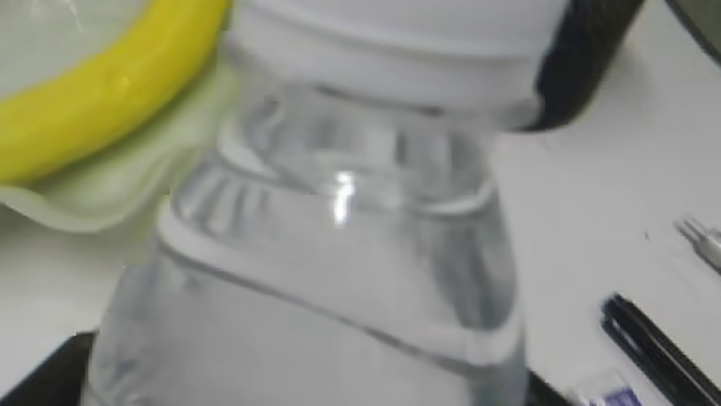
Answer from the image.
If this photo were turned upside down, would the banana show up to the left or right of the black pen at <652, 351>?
Right

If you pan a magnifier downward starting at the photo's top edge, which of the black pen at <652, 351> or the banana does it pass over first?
The banana

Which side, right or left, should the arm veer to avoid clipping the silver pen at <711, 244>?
Left

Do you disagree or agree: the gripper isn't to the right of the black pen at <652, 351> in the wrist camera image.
Agree

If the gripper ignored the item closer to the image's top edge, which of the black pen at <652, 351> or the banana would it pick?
The black pen

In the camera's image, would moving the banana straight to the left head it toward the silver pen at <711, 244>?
No

